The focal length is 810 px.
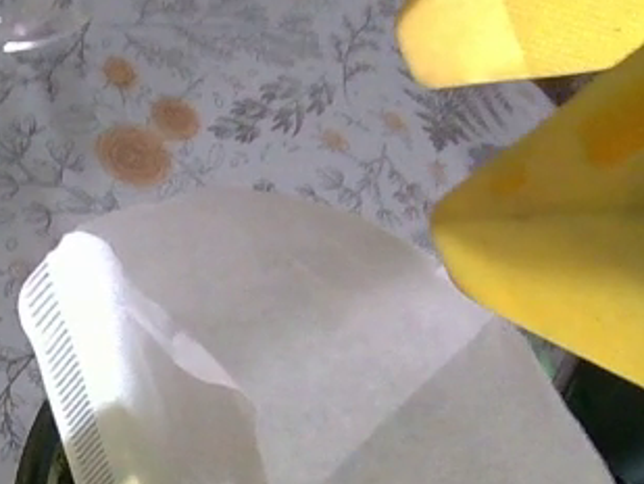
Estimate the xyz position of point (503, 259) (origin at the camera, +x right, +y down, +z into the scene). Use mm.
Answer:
(21, 2, 98)

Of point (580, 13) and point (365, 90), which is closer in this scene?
point (580, 13)

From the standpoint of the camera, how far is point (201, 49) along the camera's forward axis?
1.613ft

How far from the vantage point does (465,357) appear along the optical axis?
0.522 ft

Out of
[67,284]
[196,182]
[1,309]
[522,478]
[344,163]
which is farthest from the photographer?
[344,163]

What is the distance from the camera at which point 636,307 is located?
8.8 cm

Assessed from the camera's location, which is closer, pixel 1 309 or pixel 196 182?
pixel 1 309

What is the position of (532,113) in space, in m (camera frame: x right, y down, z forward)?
(0.156, -0.094, 0.645)

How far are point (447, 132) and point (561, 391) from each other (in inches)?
7.58

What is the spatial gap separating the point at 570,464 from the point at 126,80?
0.354m

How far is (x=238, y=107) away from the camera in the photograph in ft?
1.578

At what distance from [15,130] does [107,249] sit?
297 mm

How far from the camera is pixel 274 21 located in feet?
1.780

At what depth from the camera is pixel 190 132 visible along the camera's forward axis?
1.481ft

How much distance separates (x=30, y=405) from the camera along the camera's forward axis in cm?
32.0

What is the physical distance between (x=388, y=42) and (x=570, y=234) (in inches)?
20.75

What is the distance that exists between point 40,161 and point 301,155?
0.158 meters

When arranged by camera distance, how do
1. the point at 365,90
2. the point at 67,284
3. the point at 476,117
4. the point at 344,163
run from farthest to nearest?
the point at 476,117
the point at 365,90
the point at 344,163
the point at 67,284

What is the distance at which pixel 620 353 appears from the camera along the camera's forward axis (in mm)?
96

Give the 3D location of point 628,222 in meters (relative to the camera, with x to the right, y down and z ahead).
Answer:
(0.029, -0.002, 0.081)

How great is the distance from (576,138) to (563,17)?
7.0cm

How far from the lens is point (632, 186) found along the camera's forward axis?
82 millimetres

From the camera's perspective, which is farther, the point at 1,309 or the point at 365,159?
the point at 365,159
